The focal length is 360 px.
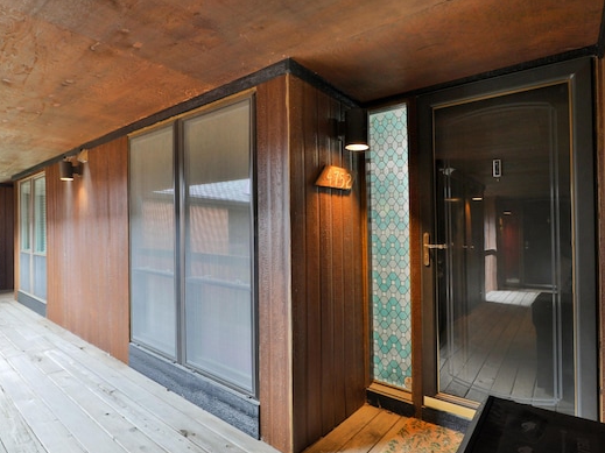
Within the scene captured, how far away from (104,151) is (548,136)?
3.69 meters

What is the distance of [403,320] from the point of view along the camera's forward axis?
240 centimetres

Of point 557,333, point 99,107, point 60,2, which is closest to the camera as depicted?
point 60,2

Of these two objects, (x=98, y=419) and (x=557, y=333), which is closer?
(x=557, y=333)

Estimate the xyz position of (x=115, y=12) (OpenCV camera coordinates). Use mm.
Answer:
(-777, -894, 1494)

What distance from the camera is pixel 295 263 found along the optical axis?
1.99 metres

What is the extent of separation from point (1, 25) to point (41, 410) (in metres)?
2.36

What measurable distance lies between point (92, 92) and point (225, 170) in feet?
3.46

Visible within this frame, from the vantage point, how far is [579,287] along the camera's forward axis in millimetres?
1793

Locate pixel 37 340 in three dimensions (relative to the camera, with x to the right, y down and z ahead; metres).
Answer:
(-2.92, 1.26, 3.97)

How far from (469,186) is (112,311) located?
130 inches

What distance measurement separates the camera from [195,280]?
2609 mm

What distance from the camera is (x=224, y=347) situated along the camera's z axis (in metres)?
2.38

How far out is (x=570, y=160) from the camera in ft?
5.99

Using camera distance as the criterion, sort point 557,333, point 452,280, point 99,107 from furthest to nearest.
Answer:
point 99,107 > point 452,280 > point 557,333

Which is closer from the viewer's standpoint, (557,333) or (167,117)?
(557,333)

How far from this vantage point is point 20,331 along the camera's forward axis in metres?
4.36

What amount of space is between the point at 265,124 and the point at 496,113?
4.37 ft

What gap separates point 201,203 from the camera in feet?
8.35

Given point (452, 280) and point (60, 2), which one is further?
point (452, 280)

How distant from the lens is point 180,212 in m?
2.71

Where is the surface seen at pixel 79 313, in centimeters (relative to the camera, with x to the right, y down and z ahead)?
(-248, 97, 400)

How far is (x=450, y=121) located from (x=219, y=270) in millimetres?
1760
